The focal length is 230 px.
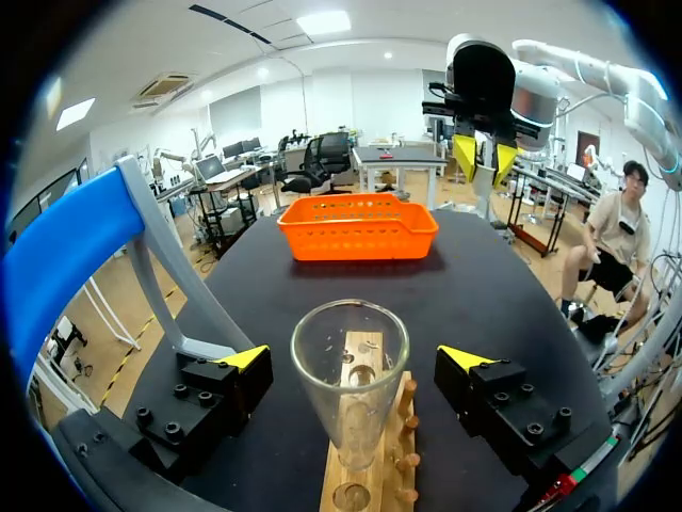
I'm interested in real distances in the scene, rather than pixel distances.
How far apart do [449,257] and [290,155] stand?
362.8cm

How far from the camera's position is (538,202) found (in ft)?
9.686

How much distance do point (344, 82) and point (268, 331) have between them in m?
5.233

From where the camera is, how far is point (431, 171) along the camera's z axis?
1.642 metres

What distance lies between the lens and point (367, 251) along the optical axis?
1.365ft

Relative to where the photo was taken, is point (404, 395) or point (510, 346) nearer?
point (404, 395)

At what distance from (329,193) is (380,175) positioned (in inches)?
43.17

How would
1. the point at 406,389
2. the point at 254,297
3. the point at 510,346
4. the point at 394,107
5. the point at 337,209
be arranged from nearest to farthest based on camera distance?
1. the point at 406,389
2. the point at 510,346
3. the point at 254,297
4. the point at 337,209
5. the point at 394,107

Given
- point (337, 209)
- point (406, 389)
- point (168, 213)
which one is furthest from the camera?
point (168, 213)

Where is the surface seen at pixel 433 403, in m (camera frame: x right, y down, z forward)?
(0.087, 0.147, 0.199)

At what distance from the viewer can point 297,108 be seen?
13.720 feet

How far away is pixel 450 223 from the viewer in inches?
21.71

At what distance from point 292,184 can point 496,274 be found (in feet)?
6.973

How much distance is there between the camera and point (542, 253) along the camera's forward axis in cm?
167.6

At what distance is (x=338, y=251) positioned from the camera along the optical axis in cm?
41.9

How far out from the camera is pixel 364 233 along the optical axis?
0.387 metres

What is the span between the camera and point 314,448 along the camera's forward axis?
0.167 metres

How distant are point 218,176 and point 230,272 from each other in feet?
6.197

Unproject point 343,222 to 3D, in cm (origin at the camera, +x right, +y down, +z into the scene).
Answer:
(-1.3, -7.4, 37.2)

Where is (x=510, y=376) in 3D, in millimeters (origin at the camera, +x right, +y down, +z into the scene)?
(57, 39, 59)

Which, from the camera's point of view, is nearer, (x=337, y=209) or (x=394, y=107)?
(x=337, y=209)

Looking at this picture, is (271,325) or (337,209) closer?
(271,325)

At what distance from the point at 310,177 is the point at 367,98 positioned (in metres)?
3.390
